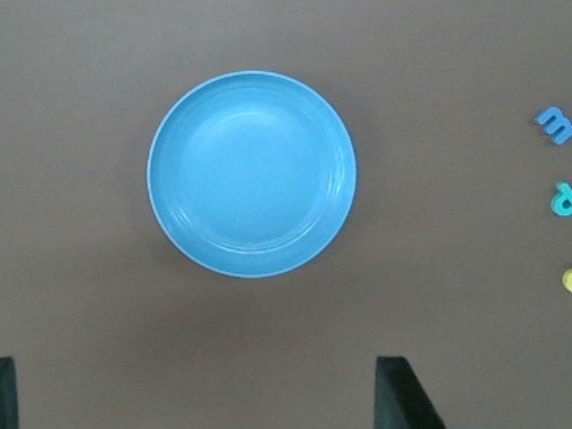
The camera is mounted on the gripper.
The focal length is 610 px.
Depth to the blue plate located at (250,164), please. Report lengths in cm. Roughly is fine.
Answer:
Looks like 59 cm.
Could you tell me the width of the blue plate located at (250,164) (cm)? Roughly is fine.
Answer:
I'd say 20 cm.
